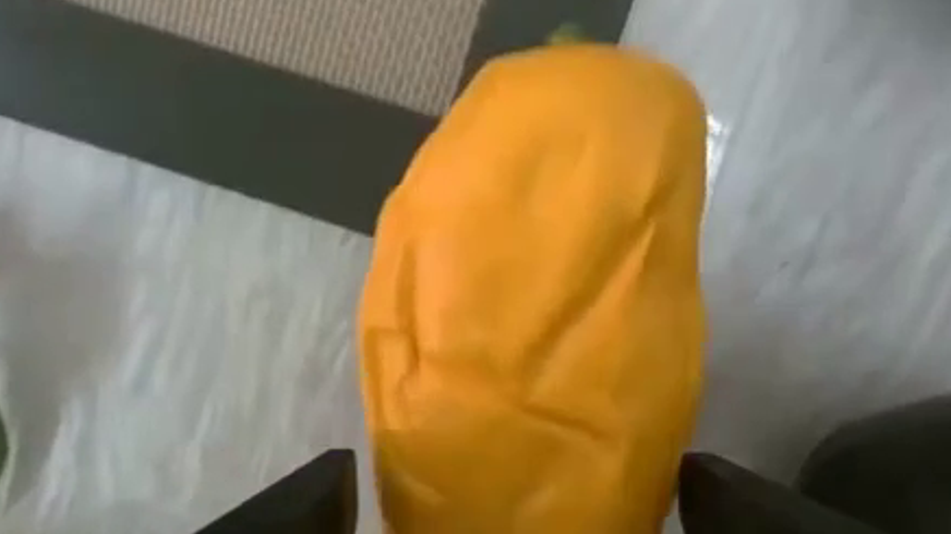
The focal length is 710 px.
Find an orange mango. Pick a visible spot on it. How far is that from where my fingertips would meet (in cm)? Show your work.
Where the fingertips would meet: pixel (523, 480), depth ≈ 11.0 cm
Orange mango: pixel (542, 373), depth ≈ 8.8 cm
Forward = object depth - fingertip depth = 8.8 - 11.0 = -2.2 cm
Right of the fingertips ≈ 0.0 cm
Down from the fingertips ≈ -1.7 cm
Distance = √(forward² + right² + down²) = √((-2.2)² + 0.0² + (-1.7)²) = 2.8 cm
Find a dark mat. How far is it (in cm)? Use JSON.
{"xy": [190, 110], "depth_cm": 14.5}
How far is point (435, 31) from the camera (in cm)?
13.6
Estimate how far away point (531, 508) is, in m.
0.093
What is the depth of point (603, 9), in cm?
13.2
